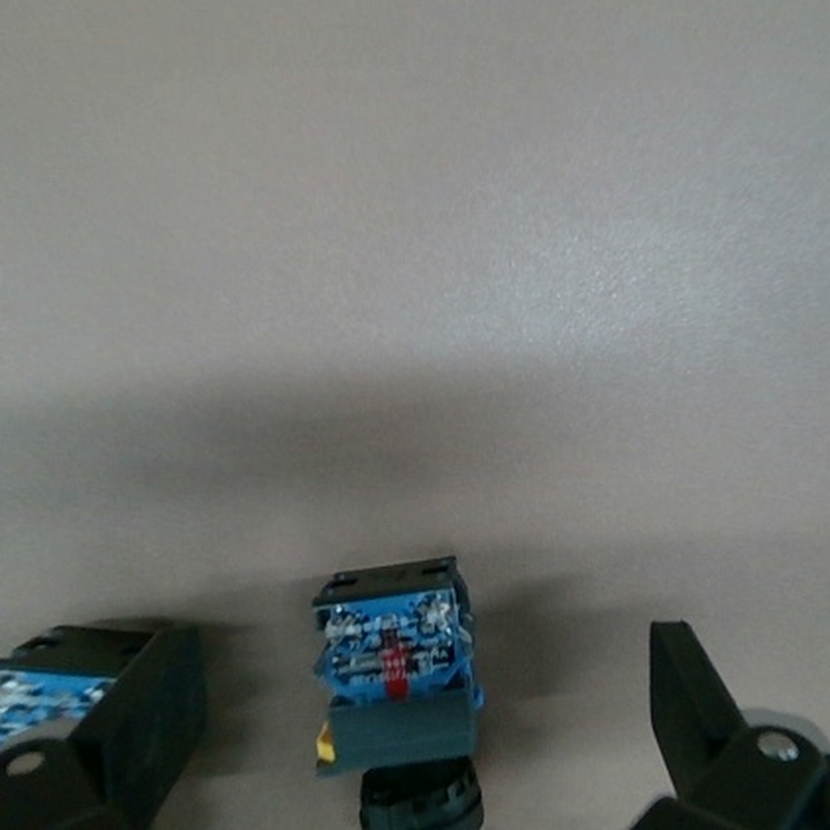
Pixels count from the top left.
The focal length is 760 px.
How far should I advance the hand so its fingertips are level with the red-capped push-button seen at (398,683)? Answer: approximately 9 mm
